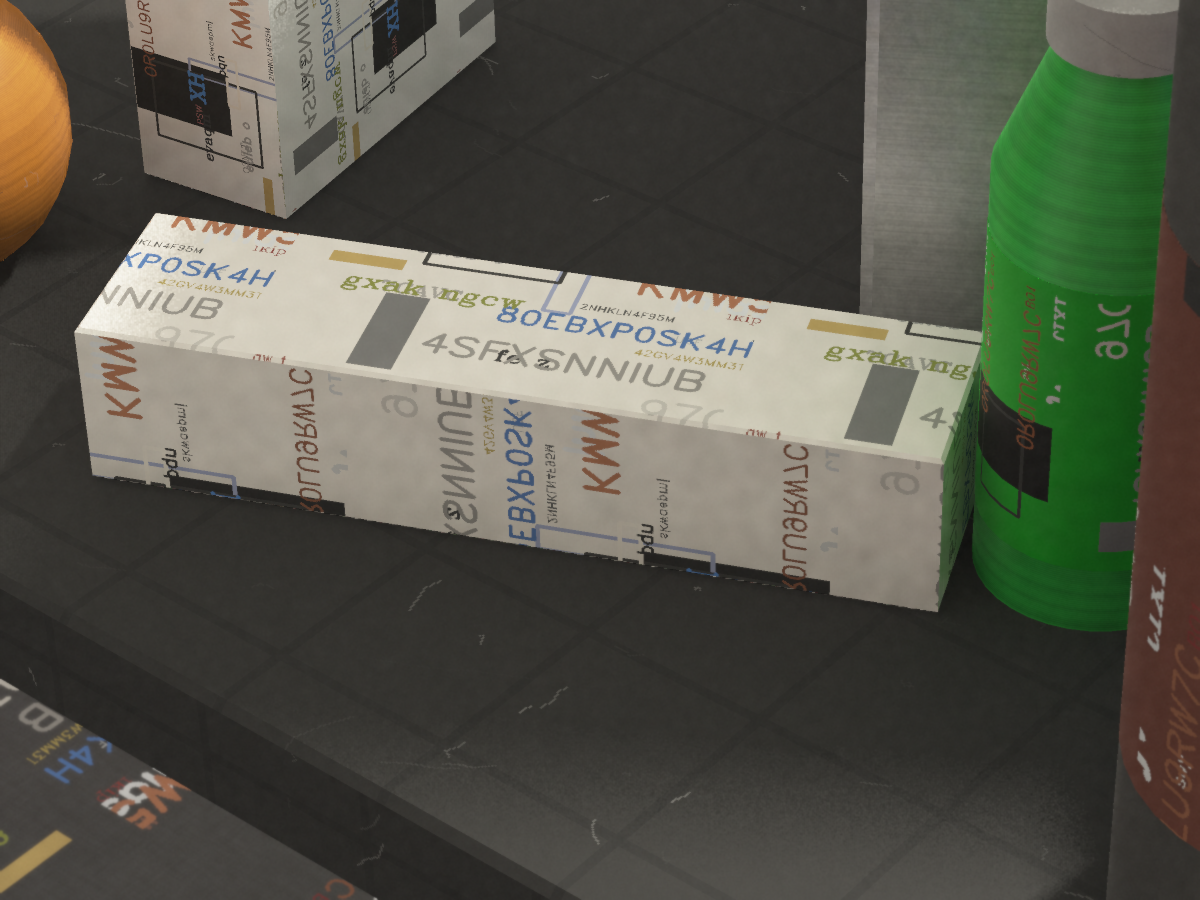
Comparing the surface at (x=993, y=881) with the surface at (x=2, y=145), the object at greater depth is the surface at (x=2, y=145).
The box at (x=537, y=408) lies at roughly 29 inches from the camera.
Measured from the camera, the surface at (x=184, y=879) is 73 inches away.
Relative to the camera, the surface at (x=339, y=381) sits at a depth of 29 inches.
Measured from the camera, the surface at (x=85, y=361) is 30 inches away.
Comparing the surface at (x=780, y=18) and the surface at (x=994, y=201), the more distant object is the surface at (x=780, y=18).
